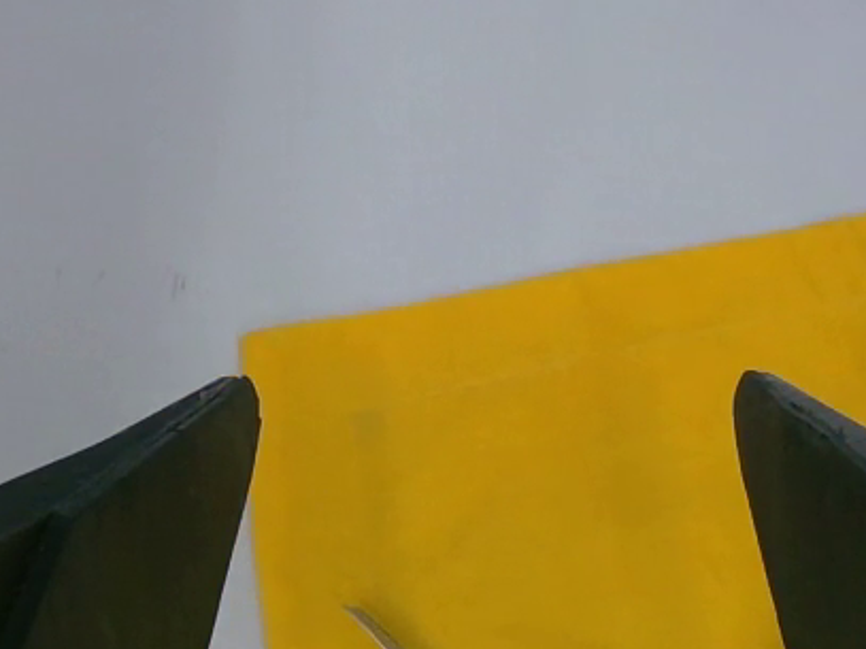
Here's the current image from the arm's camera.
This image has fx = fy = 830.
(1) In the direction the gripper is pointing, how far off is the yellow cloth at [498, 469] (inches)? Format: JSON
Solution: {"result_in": 3}
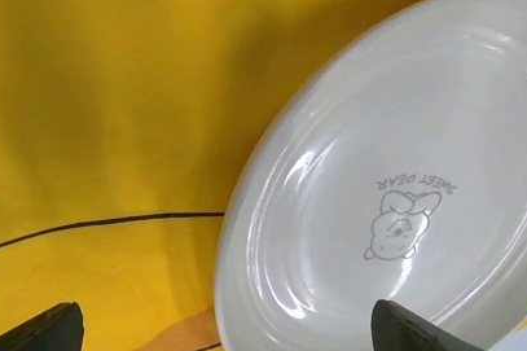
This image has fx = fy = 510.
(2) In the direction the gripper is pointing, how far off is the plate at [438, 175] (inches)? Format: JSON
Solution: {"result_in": 3}
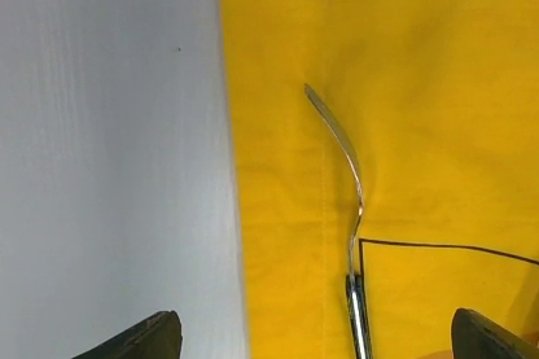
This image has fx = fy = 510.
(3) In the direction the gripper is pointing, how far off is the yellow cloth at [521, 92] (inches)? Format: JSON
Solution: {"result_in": 5}
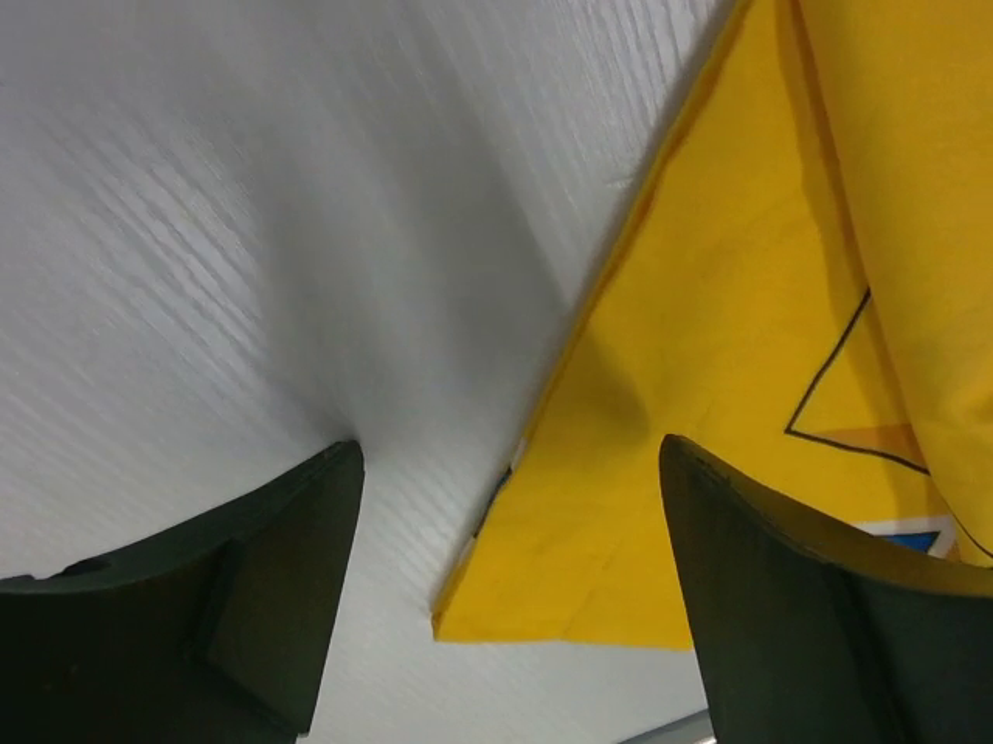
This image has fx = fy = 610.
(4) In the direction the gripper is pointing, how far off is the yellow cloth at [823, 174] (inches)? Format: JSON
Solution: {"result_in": 1}
